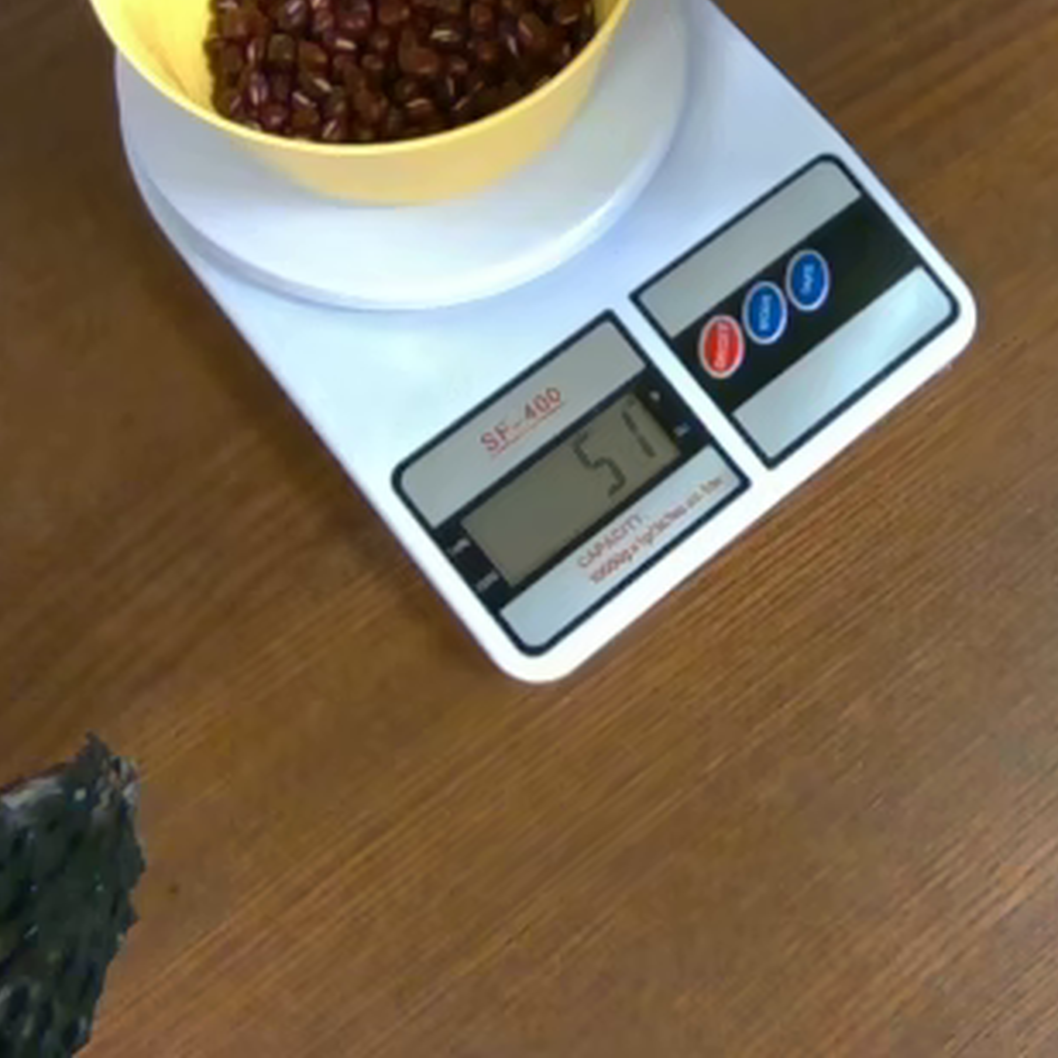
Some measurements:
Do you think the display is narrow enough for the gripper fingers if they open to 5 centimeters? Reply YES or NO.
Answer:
YES.
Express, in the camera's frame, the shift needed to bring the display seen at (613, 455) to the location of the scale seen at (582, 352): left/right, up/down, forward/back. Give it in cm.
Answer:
0.8 centimeters to the left; 2.5 centimeters up; 0.3 centimeters forward.
